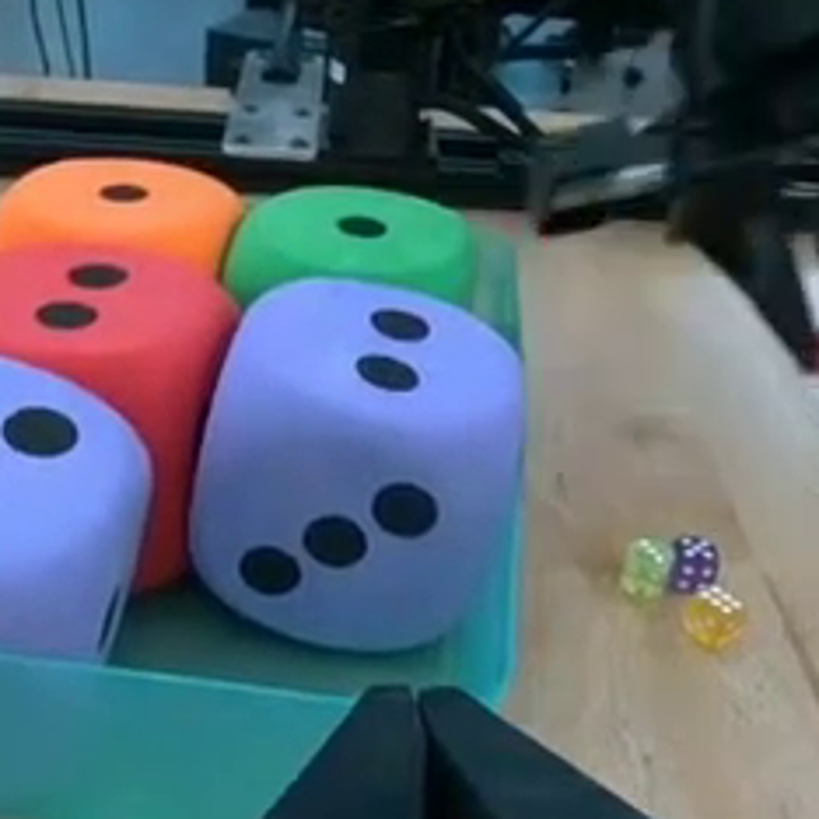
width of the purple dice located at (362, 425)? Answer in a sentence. From the image, the width of the purple dice located at (362, 425) is estimated at 8.4 centimeters.
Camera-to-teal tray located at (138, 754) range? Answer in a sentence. From the lens, the teal tray located at (138, 754) is about 24.8 centimeters away.
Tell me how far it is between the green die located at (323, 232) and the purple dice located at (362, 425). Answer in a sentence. The distance from the green die located at (323, 232) to the purple dice located at (362, 425) is 11.4 centimeters.
